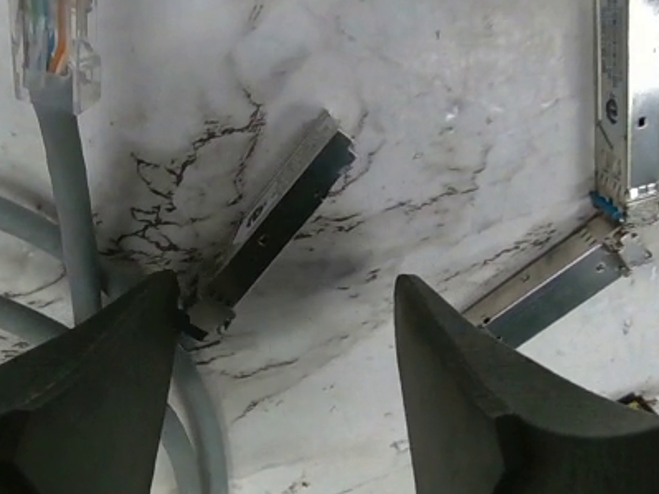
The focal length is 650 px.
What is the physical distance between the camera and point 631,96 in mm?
141

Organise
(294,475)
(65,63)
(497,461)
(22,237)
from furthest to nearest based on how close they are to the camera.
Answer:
(294,475)
(22,237)
(65,63)
(497,461)

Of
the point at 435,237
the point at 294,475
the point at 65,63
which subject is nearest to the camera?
the point at 65,63

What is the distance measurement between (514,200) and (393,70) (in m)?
0.05

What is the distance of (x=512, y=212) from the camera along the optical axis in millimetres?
165

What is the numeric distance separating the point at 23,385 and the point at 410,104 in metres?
0.10

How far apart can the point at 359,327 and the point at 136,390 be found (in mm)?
73

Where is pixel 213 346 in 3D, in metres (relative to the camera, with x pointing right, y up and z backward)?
(-0.030, -0.025, -0.168)

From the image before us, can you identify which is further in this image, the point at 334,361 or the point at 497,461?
the point at 334,361

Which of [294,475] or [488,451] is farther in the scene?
[294,475]

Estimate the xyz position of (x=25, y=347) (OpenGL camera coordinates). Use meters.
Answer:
(-0.075, -0.025, -0.158)

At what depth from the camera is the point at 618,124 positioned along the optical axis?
0.15 meters

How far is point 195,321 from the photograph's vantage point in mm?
143

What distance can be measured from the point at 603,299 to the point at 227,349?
0.345 feet

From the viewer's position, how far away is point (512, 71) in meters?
0.15

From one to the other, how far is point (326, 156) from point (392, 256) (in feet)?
0.14

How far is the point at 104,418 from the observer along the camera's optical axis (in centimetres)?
9.7

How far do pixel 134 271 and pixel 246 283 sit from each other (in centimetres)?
3.1

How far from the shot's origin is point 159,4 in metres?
0.13

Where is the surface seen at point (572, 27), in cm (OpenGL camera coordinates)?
(5.5, 5.0, -14.4)

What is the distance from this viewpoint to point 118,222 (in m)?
0.15

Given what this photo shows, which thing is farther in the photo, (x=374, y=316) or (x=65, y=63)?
(x=374, y=316)

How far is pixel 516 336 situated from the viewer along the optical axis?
0.566 ft
